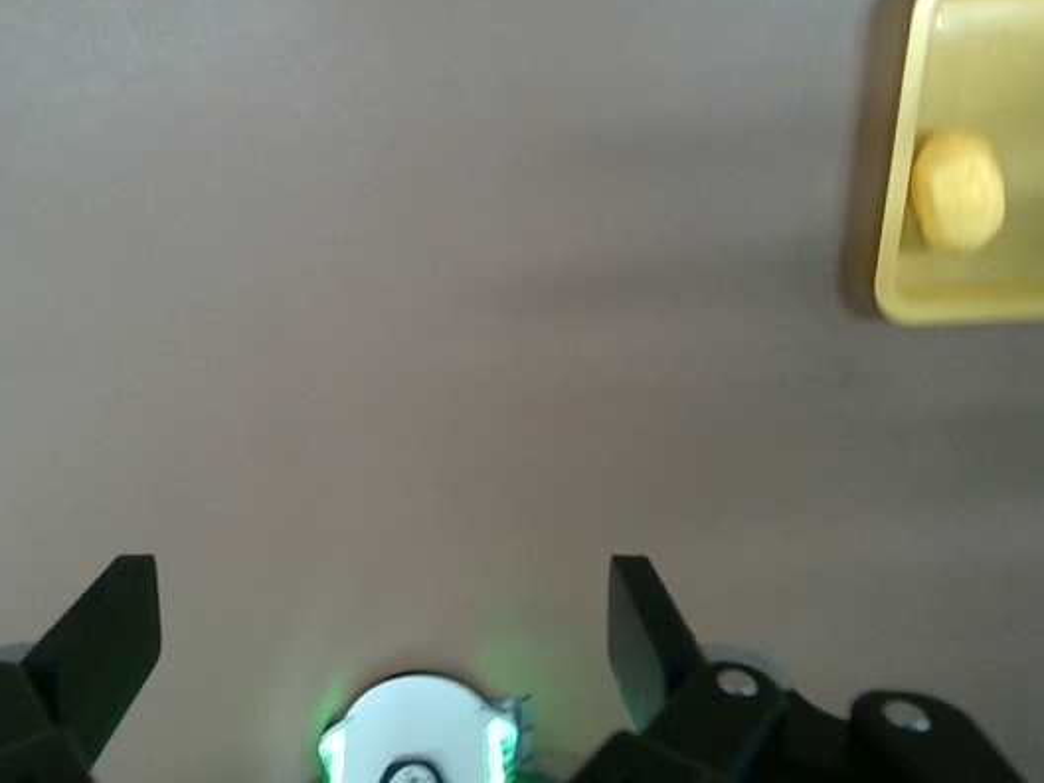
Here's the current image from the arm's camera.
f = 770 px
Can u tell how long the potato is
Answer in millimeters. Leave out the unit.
90
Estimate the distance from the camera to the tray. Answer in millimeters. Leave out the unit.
587
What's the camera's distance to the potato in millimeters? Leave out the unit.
548
